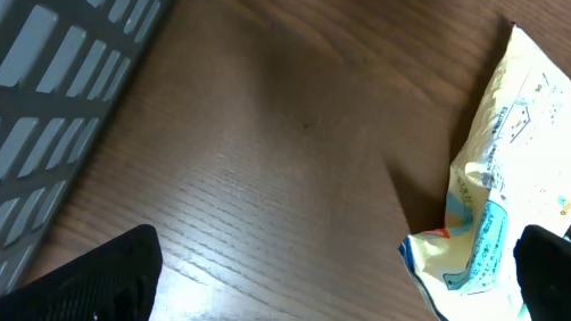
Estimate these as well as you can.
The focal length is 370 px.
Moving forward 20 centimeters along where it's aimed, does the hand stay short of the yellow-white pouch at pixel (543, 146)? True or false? False.
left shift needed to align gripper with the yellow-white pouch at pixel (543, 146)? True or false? False.
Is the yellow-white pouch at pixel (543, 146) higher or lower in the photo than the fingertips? Higher.
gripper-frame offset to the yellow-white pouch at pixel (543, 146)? Right by 14.2 centimeters, then down by 5.5 centimeters, then forward by 14.4 centimeters.
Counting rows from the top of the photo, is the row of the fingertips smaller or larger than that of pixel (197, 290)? Smaller.
